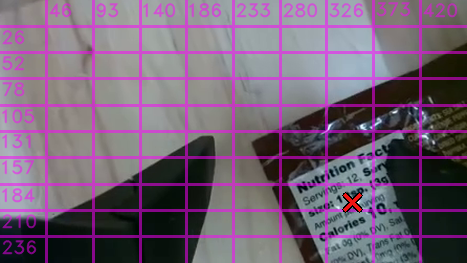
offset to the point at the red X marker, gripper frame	Right 13 millimetres / down 10 millimetres / back 12 millimetres
